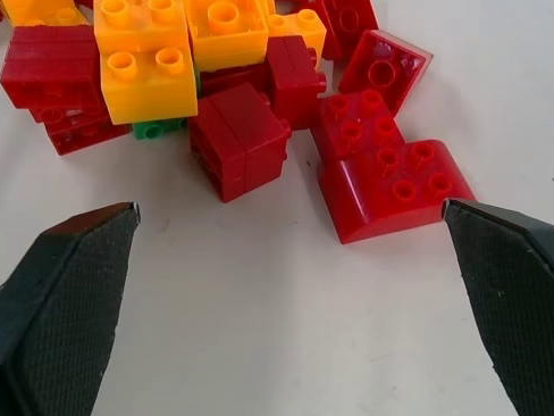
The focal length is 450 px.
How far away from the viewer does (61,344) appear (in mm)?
66

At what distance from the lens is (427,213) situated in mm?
160

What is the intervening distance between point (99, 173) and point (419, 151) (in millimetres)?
122

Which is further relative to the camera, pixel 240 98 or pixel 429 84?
pixel 429 84

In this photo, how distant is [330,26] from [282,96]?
59 mm

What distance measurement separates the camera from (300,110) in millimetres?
176

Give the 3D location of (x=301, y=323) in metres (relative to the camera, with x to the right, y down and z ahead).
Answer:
(0.008, 0.039, 0.155)

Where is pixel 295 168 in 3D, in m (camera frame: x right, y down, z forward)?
(0.008, -0.016, 0.183)

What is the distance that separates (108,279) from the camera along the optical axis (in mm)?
85

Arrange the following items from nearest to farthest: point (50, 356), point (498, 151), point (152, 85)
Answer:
point (50, 356), point (152, 85), point (498, 151)

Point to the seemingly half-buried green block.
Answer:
(158, 126)

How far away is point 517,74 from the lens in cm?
22.4

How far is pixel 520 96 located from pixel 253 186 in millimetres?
143

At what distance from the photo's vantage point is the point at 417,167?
0.160 m

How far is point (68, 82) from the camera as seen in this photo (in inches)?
5.56

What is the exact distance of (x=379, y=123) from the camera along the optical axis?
168 millimetres

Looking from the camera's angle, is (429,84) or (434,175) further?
(429,84)

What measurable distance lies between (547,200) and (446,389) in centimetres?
9.5
